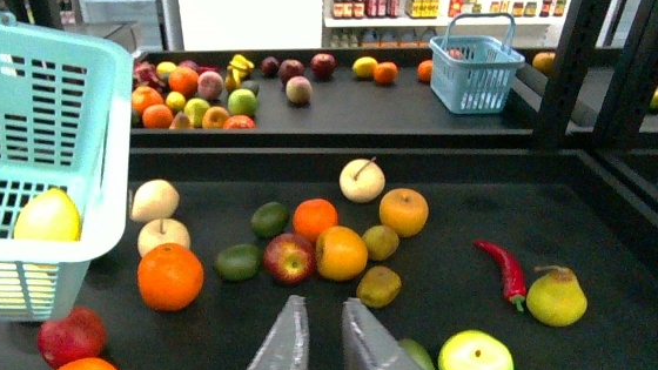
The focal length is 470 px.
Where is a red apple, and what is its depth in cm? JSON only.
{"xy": [76, 336], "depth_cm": 58.1}
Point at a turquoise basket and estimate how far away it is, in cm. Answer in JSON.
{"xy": [19, 107], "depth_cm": 53.9}
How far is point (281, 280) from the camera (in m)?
0.736
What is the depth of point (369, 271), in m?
0.724
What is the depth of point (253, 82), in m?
1.544
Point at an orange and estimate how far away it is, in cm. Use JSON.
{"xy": [170, 274], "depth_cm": 67.0}
